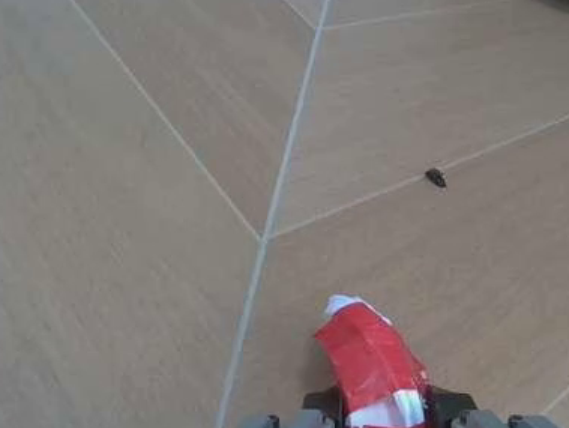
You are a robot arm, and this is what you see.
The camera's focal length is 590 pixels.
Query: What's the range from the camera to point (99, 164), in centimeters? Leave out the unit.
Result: 29.5
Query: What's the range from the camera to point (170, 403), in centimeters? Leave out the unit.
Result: 22.3
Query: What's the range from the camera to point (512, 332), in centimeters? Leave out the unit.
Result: 27.8
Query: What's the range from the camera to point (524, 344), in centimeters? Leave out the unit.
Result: 27.5
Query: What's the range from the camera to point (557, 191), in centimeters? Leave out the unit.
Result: 36.3
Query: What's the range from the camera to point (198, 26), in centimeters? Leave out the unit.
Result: 38.8
